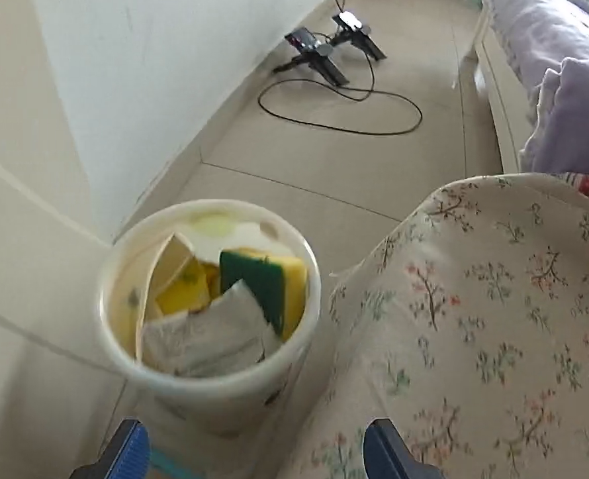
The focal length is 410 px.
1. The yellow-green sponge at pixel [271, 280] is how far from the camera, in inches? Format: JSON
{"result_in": 12.8}
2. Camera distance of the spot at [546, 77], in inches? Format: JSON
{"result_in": 14.3}
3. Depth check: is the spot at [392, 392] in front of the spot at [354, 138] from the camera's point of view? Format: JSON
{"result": true}
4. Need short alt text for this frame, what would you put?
Sponges in a bin on a tiled floor
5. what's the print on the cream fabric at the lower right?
small floral sprigs
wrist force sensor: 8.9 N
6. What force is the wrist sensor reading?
8.9 N
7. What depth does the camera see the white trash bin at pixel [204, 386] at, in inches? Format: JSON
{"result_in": 10.6}
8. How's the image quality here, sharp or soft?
It's a bit soft and blurry, especially up close, but the main objects are still recognizable.
